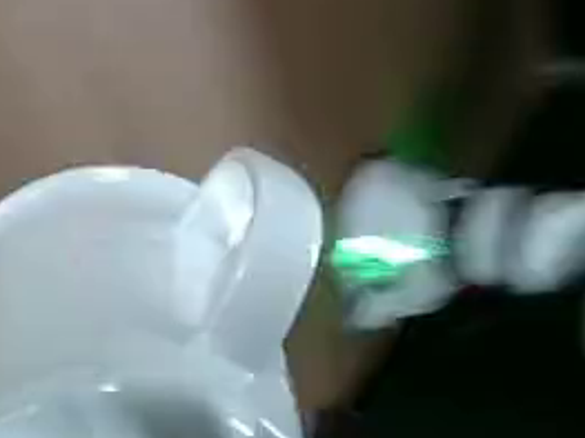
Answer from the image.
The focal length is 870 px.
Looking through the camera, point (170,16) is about 74.1 centimeters away.
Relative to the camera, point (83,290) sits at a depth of 14.6 centimeters.
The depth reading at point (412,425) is 109.4 centimeters.
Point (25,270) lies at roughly 15.3 centimeters from the camera.
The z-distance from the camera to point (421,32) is 114.8 centimeters.
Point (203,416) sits 12.8 centimeters from the camera.
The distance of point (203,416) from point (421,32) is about 107.1 centimeters.
